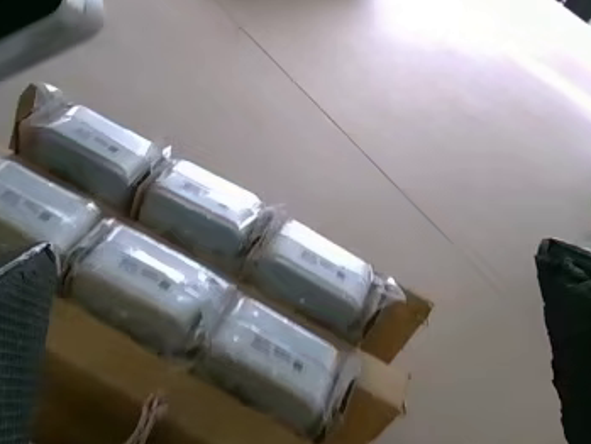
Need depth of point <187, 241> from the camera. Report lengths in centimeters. It's roughly 24.6 centimeters from the lens.
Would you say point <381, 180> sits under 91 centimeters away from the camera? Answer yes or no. yes
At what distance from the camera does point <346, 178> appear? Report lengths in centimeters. The camera is 36.0 centimeters from point <346, 178>.
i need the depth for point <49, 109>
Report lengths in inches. It's 9.6 inches away.
